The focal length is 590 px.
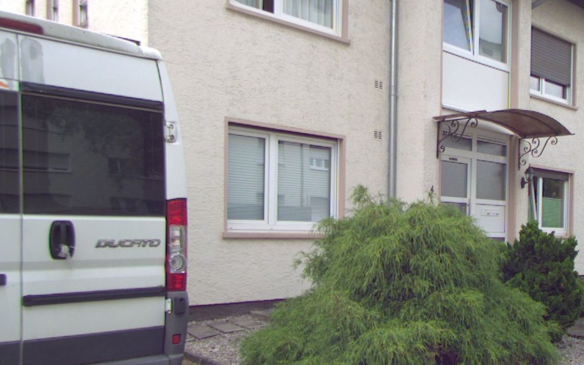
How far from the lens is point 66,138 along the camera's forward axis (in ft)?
12.1

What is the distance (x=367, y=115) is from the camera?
8926mm

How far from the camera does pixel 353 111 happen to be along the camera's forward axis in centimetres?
879

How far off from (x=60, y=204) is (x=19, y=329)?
723 mm

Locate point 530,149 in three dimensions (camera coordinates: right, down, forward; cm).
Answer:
(423, -59, 1008)

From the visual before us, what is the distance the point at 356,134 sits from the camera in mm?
8815

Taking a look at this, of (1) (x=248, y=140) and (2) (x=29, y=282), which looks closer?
(2) (x=29, y=282)

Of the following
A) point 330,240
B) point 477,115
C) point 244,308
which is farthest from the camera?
point 477,115

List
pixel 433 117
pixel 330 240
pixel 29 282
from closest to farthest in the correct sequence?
pixel 29 282, pixel 330 240, pixel 433 117

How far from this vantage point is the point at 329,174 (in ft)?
28.7

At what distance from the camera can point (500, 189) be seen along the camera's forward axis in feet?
33.7

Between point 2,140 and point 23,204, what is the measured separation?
36 centimetres

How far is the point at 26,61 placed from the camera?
3.68m

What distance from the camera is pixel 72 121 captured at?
12.1ft

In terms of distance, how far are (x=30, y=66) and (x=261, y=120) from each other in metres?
4.33

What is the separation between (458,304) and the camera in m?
4.21

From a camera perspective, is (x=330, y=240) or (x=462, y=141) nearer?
(x=330, y=240)

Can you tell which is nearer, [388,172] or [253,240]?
[253,240]

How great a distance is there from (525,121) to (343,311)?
6.95m

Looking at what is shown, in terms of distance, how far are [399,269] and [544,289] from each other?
234 cm

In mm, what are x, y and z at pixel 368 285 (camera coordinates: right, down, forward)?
(595, 761, 4459)

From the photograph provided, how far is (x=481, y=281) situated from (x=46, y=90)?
11.4ft

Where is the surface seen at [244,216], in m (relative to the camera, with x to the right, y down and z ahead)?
(-0.61, 0.44, 7.93)
